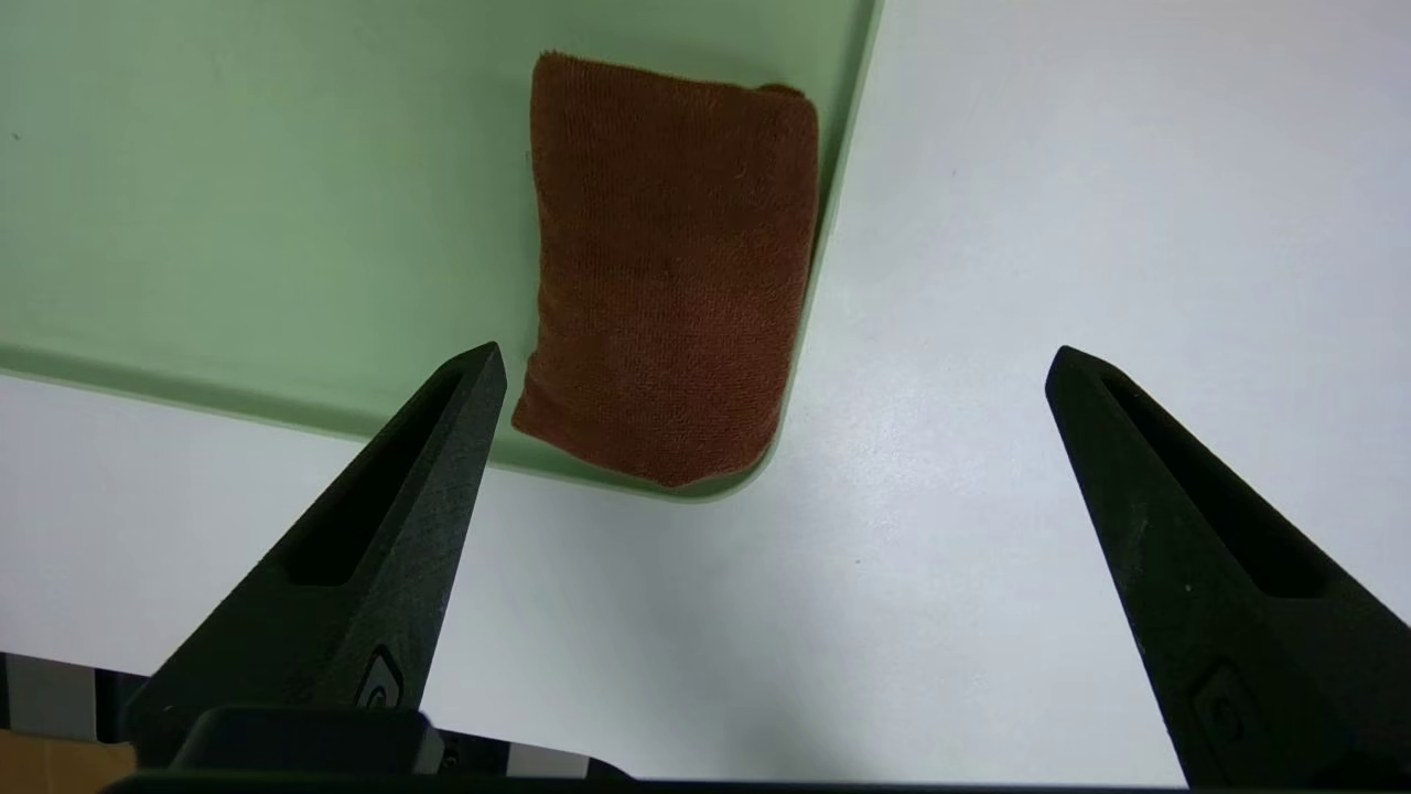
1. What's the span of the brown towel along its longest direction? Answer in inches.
4.6
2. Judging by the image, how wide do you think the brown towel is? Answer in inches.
3.2
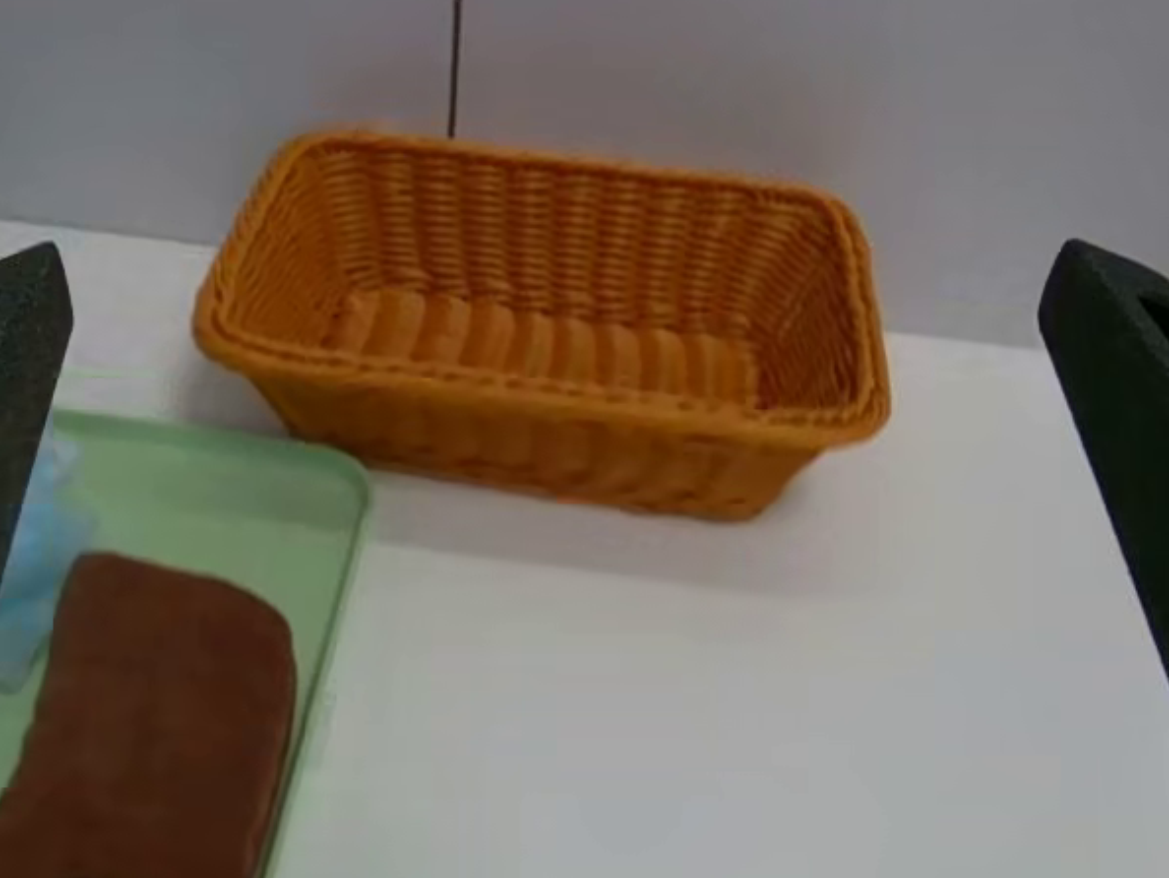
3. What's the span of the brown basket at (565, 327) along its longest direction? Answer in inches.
11.4
